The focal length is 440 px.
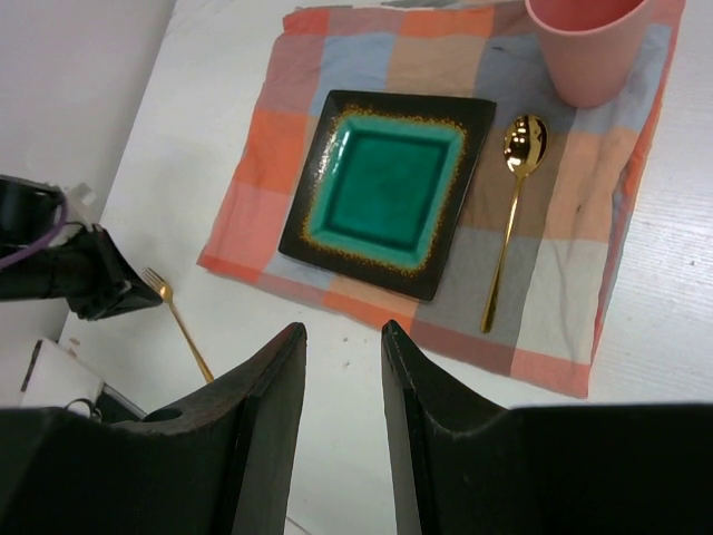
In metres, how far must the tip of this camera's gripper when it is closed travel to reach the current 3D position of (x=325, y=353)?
0.354

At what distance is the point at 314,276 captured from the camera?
0.499m

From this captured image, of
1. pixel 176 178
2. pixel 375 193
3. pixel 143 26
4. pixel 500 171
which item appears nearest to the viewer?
pixel 500 171

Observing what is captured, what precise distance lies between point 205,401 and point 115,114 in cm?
83.1

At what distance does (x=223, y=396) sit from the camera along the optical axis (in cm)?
8.4

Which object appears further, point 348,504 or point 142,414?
point 142,414

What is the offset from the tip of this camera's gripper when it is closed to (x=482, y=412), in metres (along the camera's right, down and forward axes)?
(0.025, 0.004, -0.078)

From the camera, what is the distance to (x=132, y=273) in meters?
0.540

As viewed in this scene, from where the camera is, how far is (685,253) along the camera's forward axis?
0.351 meters

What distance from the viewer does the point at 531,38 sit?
0.429m

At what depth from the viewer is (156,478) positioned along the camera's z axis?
0.048m

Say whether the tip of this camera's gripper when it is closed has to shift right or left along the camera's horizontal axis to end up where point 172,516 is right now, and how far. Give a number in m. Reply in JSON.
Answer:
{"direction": "left", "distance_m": 0.017}

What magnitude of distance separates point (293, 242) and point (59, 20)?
0.519 meters

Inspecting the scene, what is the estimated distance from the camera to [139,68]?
76.3 cm

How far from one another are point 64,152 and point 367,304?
589mm

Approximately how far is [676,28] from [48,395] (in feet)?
3.164

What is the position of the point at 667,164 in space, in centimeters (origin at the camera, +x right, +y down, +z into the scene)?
(26.0, -9.0, 36.6)

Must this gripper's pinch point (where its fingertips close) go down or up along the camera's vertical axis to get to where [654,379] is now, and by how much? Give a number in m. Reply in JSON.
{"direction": "down", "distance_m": 0.067}

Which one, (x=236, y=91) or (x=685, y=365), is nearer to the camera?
(x=685, y=365)

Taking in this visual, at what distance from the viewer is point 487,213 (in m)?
0.427

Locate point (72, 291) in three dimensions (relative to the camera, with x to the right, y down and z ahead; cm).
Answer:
(-31.0, 2.2, 47.3)

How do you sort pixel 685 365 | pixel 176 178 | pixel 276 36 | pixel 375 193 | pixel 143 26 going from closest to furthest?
pixel 685 365 → pixel 375 193 → pixel 276 36 → pixel 176 178 → pixel 143 26

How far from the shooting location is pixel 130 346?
2.146ft

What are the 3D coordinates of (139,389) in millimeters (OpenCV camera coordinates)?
(-315, 171, 629)

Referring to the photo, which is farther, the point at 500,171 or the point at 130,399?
the point at 130,399

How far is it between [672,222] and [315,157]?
0.365 m

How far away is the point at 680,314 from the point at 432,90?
311mm
